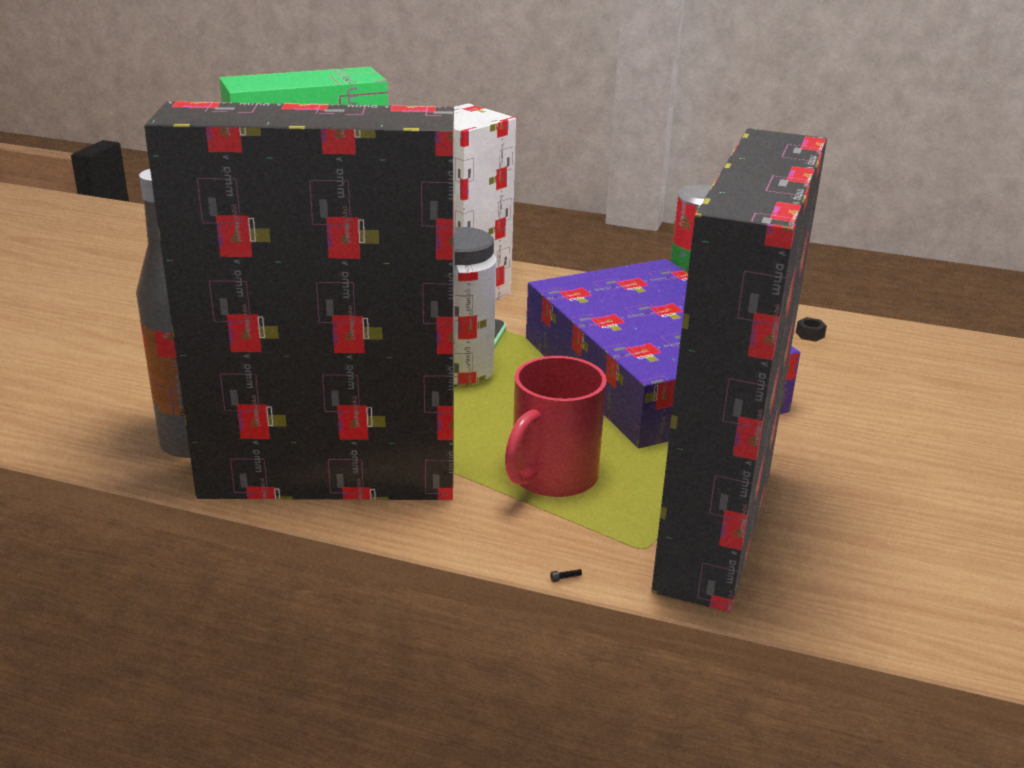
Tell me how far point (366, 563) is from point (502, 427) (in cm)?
19.9

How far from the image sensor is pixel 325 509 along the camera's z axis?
0.843 metres

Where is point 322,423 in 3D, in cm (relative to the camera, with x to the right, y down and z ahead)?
(-14.1, 2.9, 81.8)

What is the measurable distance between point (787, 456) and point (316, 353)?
0.405 meters

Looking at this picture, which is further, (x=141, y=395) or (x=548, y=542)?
(x=141, y=395)

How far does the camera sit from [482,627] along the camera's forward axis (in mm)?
2092

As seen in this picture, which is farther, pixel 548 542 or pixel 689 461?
pixel 548 542

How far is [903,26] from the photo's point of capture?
343.2cm

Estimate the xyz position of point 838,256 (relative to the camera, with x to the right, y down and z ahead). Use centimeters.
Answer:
(111.1, -43.4, 373.8)

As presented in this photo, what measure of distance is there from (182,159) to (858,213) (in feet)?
11.034

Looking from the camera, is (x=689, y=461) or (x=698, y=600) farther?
(x=698, y=600)

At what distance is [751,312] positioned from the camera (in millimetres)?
645

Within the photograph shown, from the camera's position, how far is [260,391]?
80.3cm

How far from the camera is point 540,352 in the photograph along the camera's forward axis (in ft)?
3.521

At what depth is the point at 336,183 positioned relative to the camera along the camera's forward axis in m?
0.727

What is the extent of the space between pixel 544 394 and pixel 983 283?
3.090 m

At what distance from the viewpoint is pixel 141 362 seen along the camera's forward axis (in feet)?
3.403

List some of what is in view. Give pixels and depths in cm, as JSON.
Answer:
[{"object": "bolt", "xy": [565, 574], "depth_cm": 77.5}, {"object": "mug", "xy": [556, 426], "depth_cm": 83.3}]
